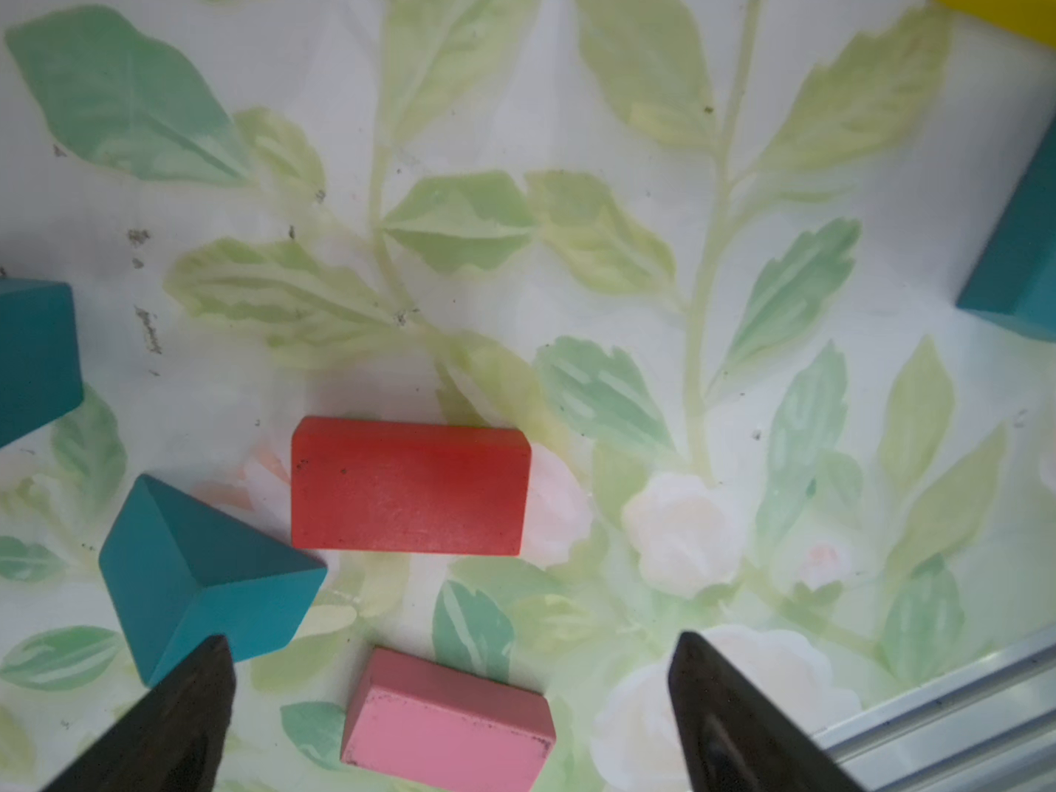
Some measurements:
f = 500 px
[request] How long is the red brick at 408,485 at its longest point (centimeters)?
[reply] close to 6.0 centimeters
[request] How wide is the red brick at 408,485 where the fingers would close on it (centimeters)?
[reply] I'd put it at 3.2 centimeters.
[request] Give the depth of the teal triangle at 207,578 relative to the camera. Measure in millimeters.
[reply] 119 millimeters, roughly.
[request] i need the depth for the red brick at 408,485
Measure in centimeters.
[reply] Around 12.7 centimeters.
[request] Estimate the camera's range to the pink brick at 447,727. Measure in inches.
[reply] Somewhere near 5.7 inches.
